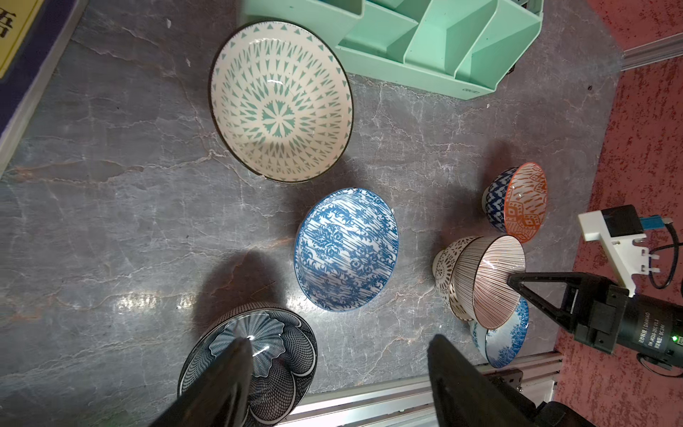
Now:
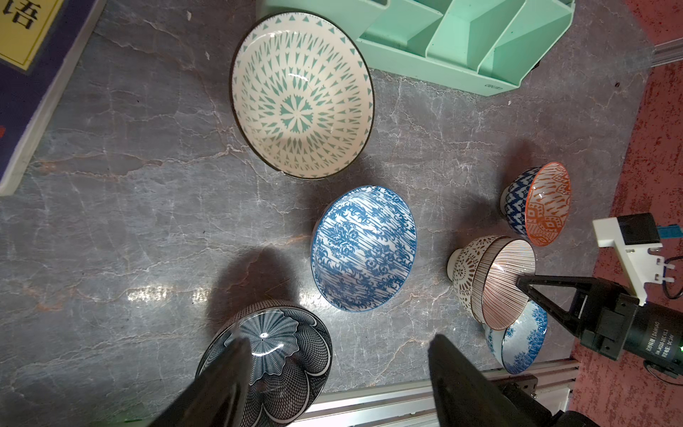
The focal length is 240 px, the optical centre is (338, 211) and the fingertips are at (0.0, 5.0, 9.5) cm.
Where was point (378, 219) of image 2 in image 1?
[362, 220]
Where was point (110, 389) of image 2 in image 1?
[92, 397]
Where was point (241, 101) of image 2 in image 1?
[221, 107]
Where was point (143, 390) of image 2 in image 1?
[127, 398]
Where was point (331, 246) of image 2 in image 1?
[315, 248]
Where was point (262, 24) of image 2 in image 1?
[240, 33]
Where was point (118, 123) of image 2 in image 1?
[98, 130]
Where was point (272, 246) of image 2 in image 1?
[257, 249]
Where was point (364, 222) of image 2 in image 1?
[348, 224]
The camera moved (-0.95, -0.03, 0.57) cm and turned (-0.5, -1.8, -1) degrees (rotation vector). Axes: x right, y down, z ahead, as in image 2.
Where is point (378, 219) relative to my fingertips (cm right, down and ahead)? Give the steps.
In image 1: (362, 220)
Lens distortion: small
Corrected for the turn = (362, 220) rotated by (0.5, 1.8, 1) degrees = (369, 218)
Shift in x = 369 - 378 = -9 px, too small to triangulate
Estimated depth ~ 27.5 cm
Right of the camera = (x - centre x) * depth / focal length = (378 - 338) * 27.5 / 240 = 4.6 cm
Down from the camera = (y - centre y) * depth / focal length = (219 - 211) * 27.5 / 240 = 0.9 cm
Offset = (right, down, depth) - fingertips = (4.6, 0.9, 27.5) - (0.0, 5.0, 9.5) = (4.6, -4.1, 18.0) cm
Between the fingers? no
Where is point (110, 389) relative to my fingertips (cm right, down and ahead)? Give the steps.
In image 1: (92, 397)
Lens distortion: small
Corrected for the turn = (92, 397) rotated by (0.5, 1.8, 1) degrees = (105, 384)
Shift in x = 105 - 110 = -5 px, too small to triangulate
Estimated depth ~ 20.8 cm
Right of the camera ~ -19.9 cm
Down from the camera ~ 14.5 cm
Offset = (right, down, depth) - fingertips = (-19.9, 14.5, 20.8) - (0.0, 5.0, 9.5) = (-19.9, 9.5, 11.3) cm
Between the fingers? no
